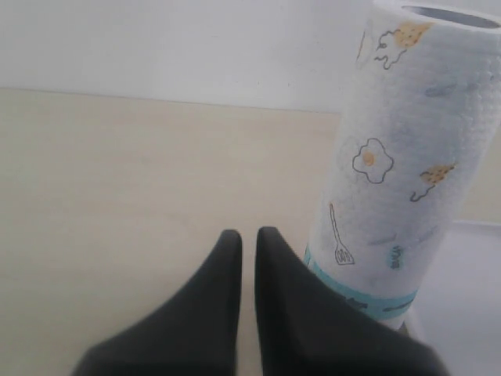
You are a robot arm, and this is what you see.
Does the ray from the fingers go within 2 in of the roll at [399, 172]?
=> nope
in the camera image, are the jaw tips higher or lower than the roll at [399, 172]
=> lower
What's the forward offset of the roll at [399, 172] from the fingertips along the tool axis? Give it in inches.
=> 3.5 in
